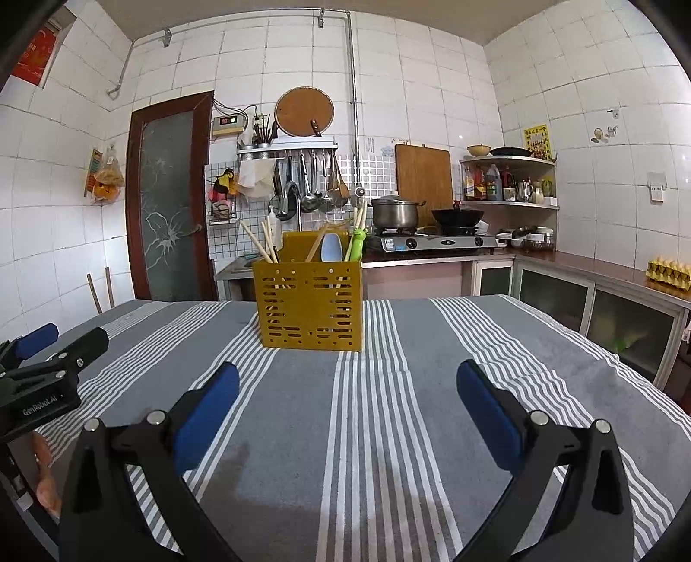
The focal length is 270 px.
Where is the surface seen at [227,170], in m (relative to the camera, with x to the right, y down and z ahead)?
(-0.671, -0.638, 1.301)

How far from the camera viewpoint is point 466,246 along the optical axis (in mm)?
1281

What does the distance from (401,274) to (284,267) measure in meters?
0.931

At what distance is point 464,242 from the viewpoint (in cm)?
128.1

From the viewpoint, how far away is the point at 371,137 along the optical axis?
5.069 feet

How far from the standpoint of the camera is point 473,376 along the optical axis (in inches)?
3.56

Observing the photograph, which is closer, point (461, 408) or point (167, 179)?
point (461, 408)

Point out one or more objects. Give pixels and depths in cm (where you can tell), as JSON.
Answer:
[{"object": "egg tray", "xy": [667, 269]}, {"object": "pot", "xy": [395, 214], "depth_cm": 128.4}, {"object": "door", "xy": [168, 207], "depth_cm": 137.5}, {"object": "light blue spoon", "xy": [331, 248], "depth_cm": 41.3}, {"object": "green utensil", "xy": [356, 244], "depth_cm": 39.7}]

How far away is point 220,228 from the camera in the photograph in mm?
1475

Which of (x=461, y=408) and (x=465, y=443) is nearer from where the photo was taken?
(x=465, y=443)

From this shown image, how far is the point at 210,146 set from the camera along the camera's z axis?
1339 millimetres

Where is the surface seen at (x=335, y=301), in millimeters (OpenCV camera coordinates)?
(-15, 24, 361)

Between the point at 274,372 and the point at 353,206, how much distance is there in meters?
1.401

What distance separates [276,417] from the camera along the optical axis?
23.1cm

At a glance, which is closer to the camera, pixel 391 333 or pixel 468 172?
pixel 391 333

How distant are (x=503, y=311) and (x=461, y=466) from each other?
1.239ft

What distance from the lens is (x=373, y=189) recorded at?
1.620 meters

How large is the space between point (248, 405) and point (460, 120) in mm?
2211
